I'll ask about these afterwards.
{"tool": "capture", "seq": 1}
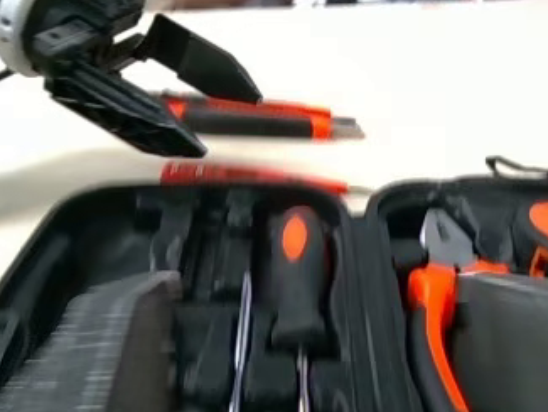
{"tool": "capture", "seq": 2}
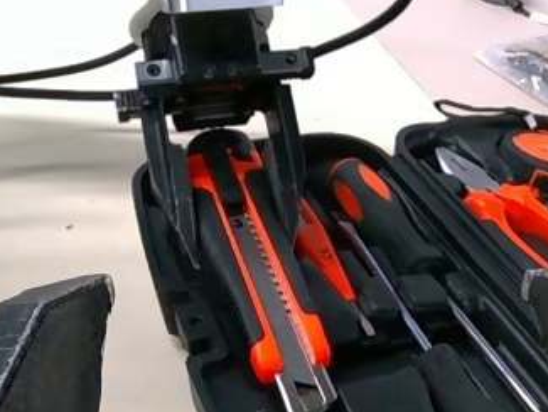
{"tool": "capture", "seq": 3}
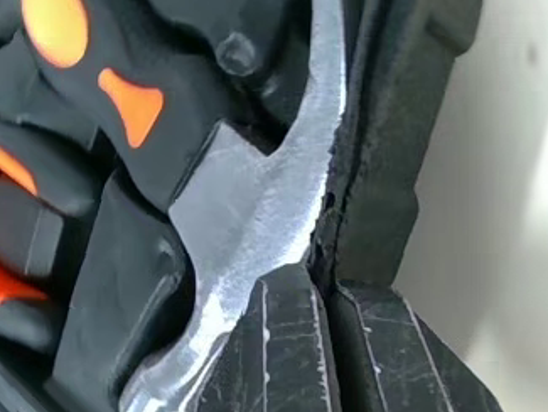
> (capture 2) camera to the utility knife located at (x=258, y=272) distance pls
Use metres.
approximately 0.256 meters
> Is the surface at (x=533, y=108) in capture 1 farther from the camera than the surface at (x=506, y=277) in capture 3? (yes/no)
yes
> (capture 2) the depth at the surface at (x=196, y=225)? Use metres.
approximately 0.277 meters
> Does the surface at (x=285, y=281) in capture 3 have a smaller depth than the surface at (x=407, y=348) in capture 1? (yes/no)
yes
